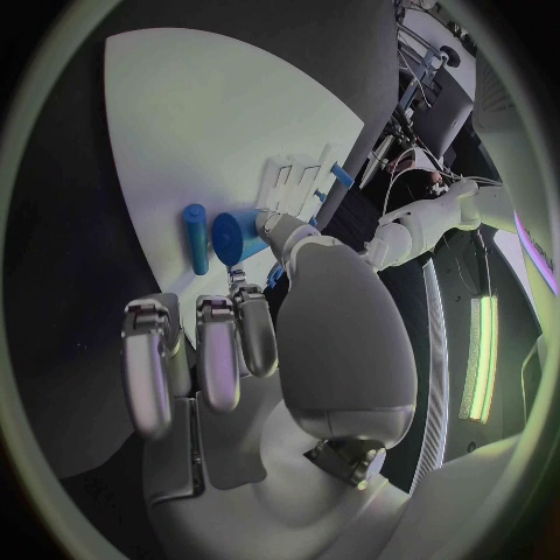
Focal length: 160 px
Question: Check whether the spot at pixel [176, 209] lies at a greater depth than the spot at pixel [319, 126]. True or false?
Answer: False

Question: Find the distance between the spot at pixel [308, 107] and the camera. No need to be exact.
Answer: 4 in

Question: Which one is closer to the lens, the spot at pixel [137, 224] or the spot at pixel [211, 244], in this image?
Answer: The spot at pixel [137, 224]

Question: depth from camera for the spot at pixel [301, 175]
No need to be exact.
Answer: 6 in

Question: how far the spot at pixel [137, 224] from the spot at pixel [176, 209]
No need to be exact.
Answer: 1 in

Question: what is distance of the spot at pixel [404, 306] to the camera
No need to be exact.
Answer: 59 in

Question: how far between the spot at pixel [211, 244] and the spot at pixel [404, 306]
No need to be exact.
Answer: 83 in

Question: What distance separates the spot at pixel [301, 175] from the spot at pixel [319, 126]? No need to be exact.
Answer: 2 in

